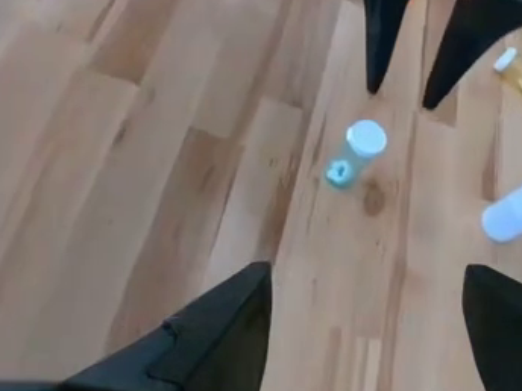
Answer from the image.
Prompt: If the yellow bottle at column 516, row 70 got shoved away from the white cap at column 364, row 135, would it move to the right from the camera's view?
A) yes B) no
Response: A

Prompt: Suppose the camera faces due south. Is the yellow bottle at column 516, row 70 on the west or east side of the white cap at column 364, row 135?
A) east B) west
Response: B

Prompt: If you slide a sheet of paper up over the printed photo from its bottom edge, which of the white cap at column 364, row 135 or the yellow bottle at column 516, row 70 gets hidden first?
A) the yellow bottle B) the white cap
Response: B

